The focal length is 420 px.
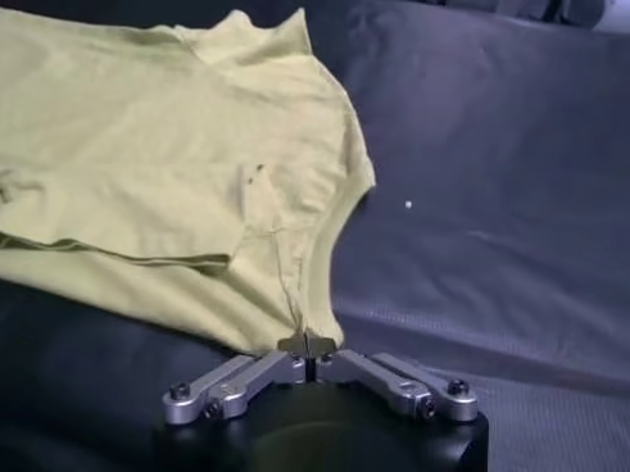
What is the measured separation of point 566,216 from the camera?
13.34 inches

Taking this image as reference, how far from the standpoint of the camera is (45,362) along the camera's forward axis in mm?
229

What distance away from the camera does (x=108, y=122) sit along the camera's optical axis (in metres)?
0.360

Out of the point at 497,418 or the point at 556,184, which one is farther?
the point at 556,184

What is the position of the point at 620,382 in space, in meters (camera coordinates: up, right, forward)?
(-0.086, 0.177, 0.256)

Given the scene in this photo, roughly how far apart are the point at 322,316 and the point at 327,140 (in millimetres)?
167

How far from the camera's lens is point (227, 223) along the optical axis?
0.298 m

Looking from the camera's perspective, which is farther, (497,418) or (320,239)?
(320,239)

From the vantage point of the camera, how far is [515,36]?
1.705 feet

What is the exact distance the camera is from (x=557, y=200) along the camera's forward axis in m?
0.349

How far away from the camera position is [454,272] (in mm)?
295

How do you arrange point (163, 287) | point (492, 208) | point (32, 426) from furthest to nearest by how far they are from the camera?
point (492, 208)
point (163, 287)
point (32, 426)

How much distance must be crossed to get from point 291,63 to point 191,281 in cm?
28.1

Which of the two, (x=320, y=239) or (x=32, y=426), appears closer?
(x=32, y=426)

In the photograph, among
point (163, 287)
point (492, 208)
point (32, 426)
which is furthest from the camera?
point (492, 208)

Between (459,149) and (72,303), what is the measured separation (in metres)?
0.327

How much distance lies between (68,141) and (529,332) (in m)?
0.374

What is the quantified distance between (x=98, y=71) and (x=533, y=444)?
471 mm

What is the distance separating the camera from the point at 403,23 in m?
0.527

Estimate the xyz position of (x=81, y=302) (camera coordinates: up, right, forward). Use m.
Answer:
(-0.041, -0.147, 0.253)

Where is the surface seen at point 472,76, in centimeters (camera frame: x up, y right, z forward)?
(16.8, 16.5, 45.7)

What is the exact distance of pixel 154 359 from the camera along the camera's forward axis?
0.236m

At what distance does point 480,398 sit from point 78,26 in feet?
1.766
